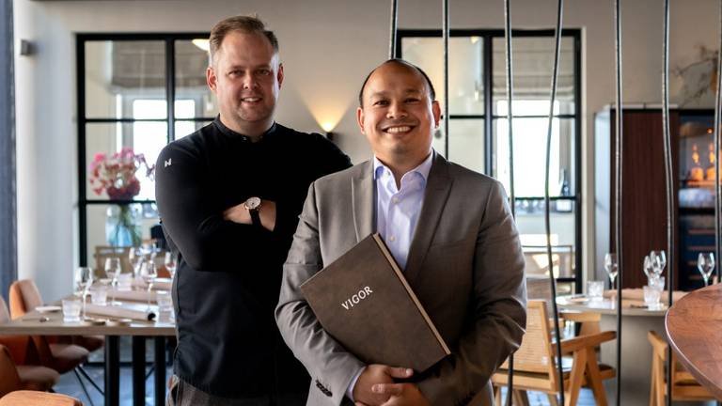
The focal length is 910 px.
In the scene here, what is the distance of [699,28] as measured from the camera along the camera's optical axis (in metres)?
9.52

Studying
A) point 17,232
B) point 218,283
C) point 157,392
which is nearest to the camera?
point 218,283

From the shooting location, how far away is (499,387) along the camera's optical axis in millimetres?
5957

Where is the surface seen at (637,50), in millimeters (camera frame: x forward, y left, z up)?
(9516, -2880, 1589)

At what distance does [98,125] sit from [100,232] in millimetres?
1135

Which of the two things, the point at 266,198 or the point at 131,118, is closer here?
the point at 266,198

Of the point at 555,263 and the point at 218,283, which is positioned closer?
the point at 218,283

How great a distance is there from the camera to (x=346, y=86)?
9672mm

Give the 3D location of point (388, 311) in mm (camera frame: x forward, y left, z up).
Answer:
(1882, -57, -223)

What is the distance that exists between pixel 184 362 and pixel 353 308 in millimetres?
714

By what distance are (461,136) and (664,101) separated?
7.45 metres

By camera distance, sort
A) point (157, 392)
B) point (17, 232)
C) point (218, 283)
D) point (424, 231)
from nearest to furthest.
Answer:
point (424, 231) → point (218, 283) → point (157, 392) → point (17, 232)

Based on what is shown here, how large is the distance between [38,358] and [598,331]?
3868 mm

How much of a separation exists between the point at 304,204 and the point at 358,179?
21 centimetres

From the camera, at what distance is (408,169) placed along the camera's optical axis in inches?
82.7

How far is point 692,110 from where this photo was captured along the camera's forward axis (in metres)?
9.23

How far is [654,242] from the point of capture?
8867 mm

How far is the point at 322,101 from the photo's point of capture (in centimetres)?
966

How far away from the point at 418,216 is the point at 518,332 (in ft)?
1.09

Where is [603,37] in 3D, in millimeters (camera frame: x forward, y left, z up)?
(9492, -2512, 1722)

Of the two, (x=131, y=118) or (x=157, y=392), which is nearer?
(x=157, y=392)

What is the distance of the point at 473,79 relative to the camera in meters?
9.79

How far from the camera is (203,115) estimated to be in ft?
32.0
